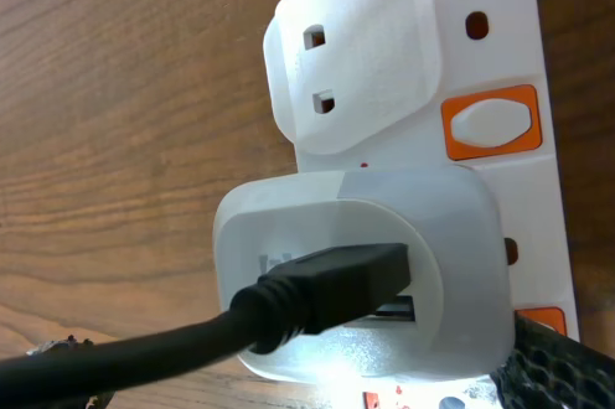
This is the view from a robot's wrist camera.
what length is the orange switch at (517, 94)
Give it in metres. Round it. 0.02 m
